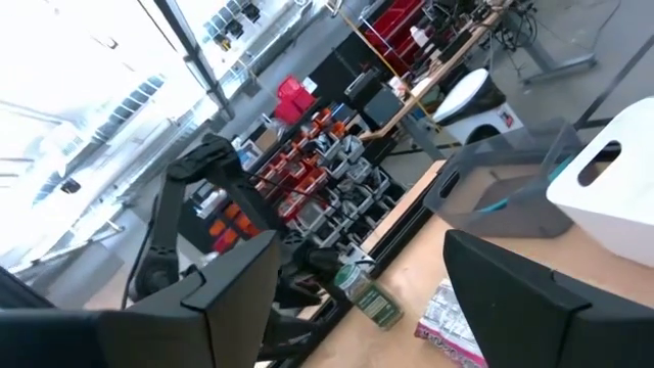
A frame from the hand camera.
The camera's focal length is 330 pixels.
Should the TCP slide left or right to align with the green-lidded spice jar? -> Right
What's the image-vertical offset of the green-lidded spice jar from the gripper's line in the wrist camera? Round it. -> 11 in down
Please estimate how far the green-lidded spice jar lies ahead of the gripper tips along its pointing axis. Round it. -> 12 in
